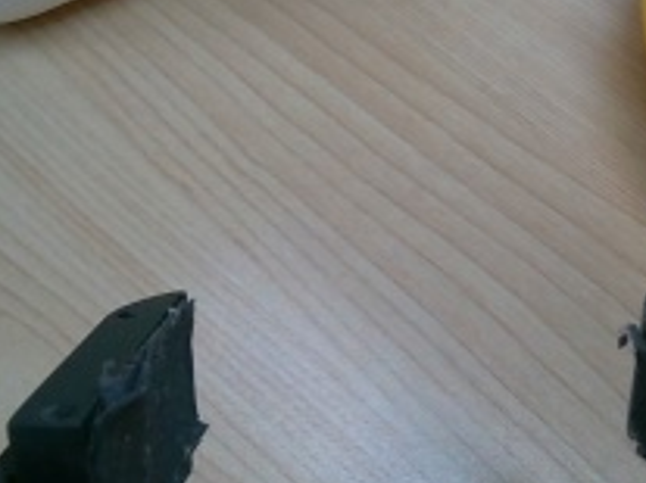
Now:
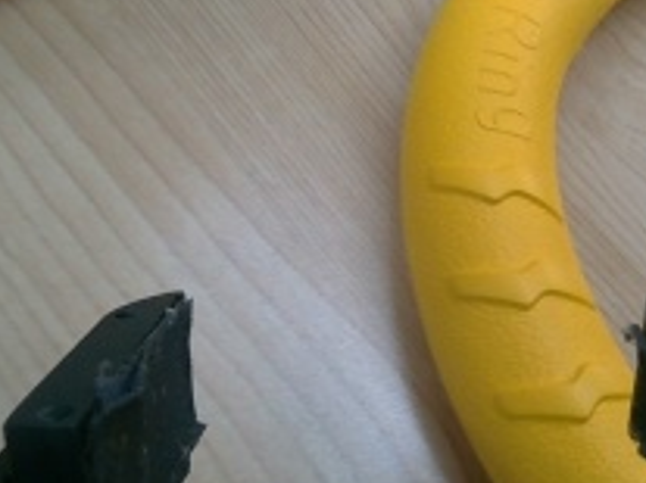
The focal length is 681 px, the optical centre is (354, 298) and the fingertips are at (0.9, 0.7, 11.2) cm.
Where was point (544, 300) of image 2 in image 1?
out of view
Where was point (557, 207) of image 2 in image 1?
out of view
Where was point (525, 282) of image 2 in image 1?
out of view
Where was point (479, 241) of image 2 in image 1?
out of view
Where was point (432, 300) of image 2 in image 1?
out of view
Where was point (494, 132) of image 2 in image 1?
out of view
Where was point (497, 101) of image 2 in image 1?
out of view
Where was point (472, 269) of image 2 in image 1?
out of view
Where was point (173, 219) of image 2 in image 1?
[415, 129]
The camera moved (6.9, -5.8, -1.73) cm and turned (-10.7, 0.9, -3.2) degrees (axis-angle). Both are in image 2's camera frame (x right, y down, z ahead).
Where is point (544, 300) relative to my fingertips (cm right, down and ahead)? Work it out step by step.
Match in image 1: out of view, so can't triangulate
Depth ≈ 14.6 cm
Right of the camera = (x − centre x) × depth / focal length = (544 − 354) × 14.6 / 681 = 4.1 cm
Down from the camera = (y − centre y) × depth / focal length = (300 − 298) × 14.6 / 681 = 0.0 cm
Offset = (right, down, depth) − fingertips = (4.1, 0.0, 14.6) − (0.9, 0.7, 11.2) = (3.2, -0.7, 3.4) cm
Between the fingers? no
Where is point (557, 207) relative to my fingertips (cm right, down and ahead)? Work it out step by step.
Match in image 1: out of view, so can't triangulate
Depth ≈ 16.0 cm
Right of the camera = (x − centre x) × depth / focal length = (557 − 354) × 16.0 / 681 = 4.8 cm
Down from the camera = (y − centre y) × depth / focal length = (207 − 298) × 16.0 / 681 = -2.1 cm
Offset = (right, down, depth) − fingertips = (4.8, -2.1, 16.0) − (0.9, 0.7, 11.2) = (3.9, -2.8, 4.8) cm
Between the fingers? no
